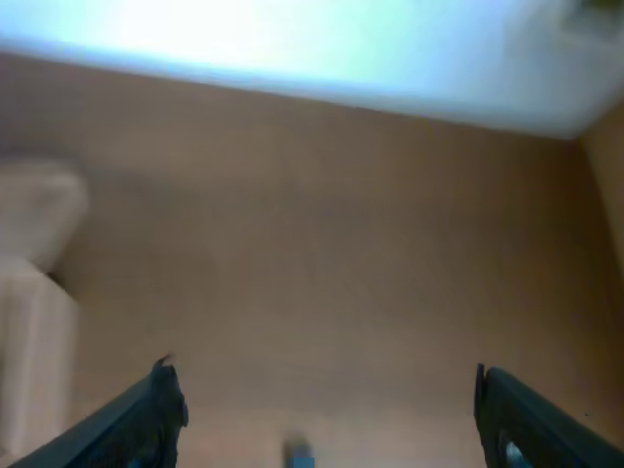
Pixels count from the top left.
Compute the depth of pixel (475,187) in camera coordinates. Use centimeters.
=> 59.1 centimeters.
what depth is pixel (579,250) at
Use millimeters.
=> 586 millimeters.
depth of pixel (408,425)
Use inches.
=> 17.6 inches.
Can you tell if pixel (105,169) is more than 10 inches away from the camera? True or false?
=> True.
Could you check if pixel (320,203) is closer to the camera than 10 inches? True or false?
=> False.
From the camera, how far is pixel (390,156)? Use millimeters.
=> 583 millimeters.
